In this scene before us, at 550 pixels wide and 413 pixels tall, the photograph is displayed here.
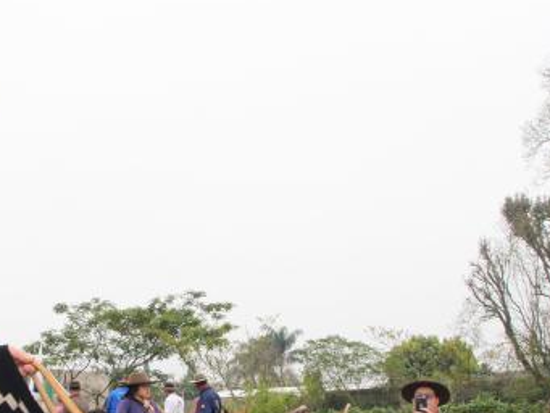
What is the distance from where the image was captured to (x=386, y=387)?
38633 mm

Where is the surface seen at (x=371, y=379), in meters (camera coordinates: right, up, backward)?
(4.99, -9.17, -46.91)

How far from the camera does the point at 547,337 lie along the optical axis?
128 feet

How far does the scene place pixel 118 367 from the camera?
40.8 metres

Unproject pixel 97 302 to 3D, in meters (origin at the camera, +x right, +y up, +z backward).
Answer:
(-8.70, -4.72, -42.04)

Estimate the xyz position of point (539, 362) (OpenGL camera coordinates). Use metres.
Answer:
(10.74, -6.50, -38.00)

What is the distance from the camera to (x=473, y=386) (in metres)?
36.6

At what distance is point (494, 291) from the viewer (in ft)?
135

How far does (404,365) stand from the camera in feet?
145

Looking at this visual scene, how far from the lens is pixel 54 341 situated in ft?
136

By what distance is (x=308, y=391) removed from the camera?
1299 inches

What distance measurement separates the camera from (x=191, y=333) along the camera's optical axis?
3835cm
